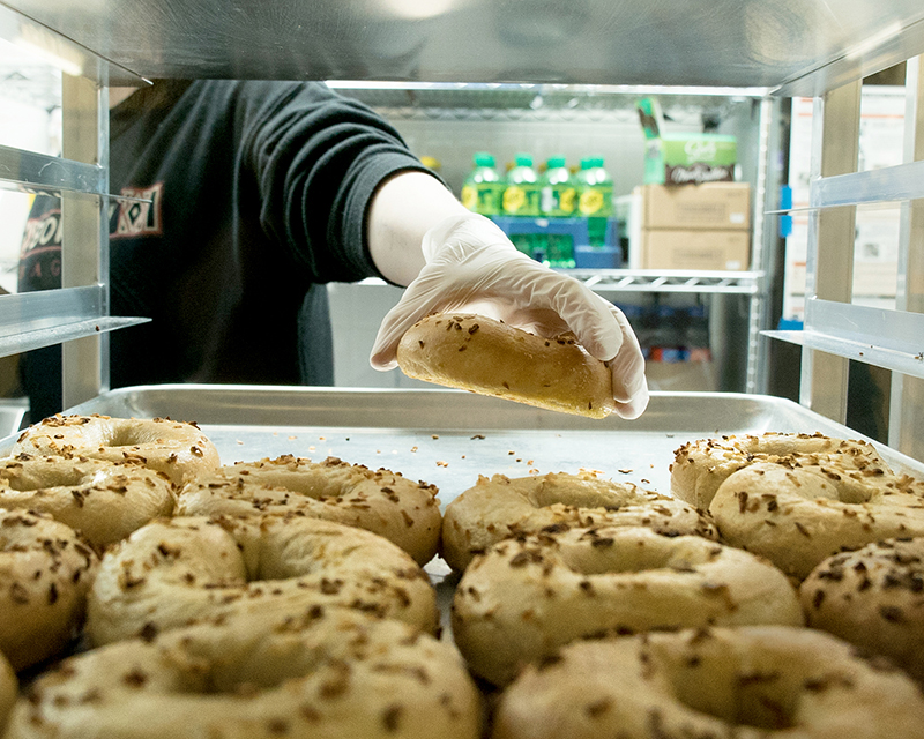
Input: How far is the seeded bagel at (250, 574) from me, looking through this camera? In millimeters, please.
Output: Roughly 482 mm
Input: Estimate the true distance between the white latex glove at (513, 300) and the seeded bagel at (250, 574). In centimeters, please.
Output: Roughly 20.7 cm
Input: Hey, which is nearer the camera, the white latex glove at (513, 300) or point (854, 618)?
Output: Point (854, 618)
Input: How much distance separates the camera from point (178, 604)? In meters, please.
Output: Roughly 0.446 m
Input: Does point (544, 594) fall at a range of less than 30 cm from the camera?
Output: No
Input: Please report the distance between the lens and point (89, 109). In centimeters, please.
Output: Roughly 65.5 cm
